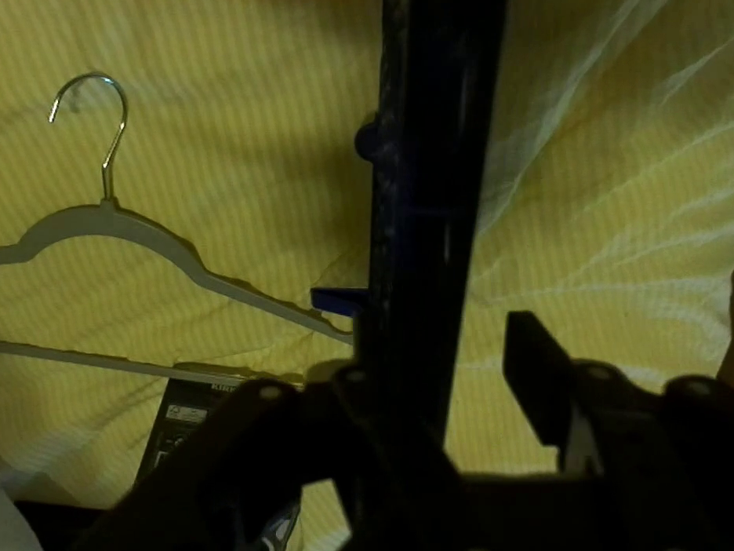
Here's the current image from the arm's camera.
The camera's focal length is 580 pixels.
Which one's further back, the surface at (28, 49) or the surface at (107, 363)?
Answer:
the surface at (107, 363)
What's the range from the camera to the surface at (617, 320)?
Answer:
438 millimetres
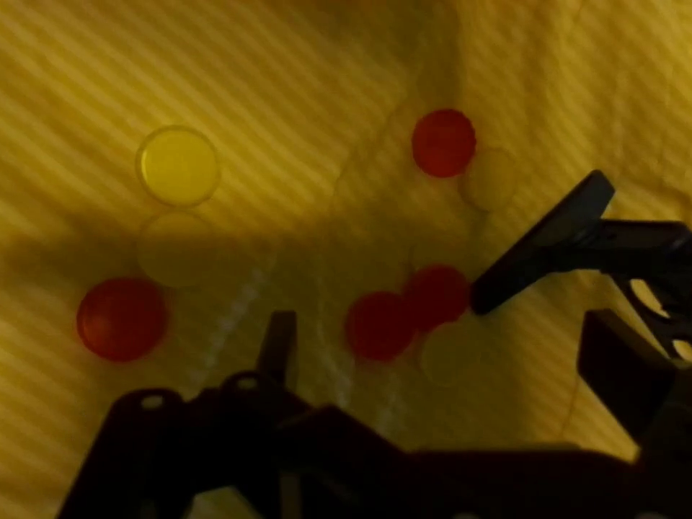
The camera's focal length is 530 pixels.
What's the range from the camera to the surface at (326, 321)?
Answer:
234 millimetres
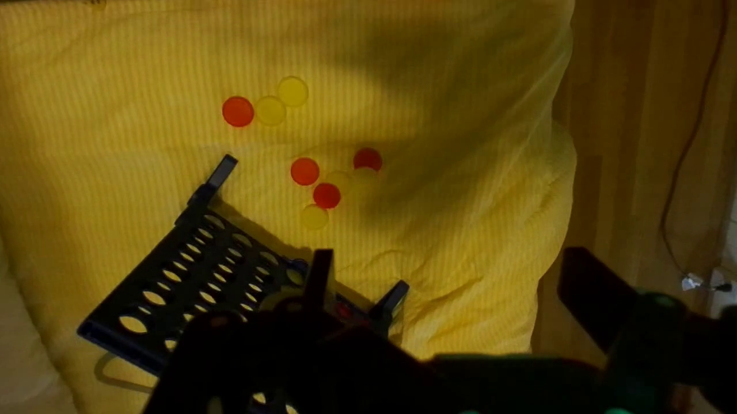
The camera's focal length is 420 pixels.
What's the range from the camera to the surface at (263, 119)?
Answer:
460 millimetres
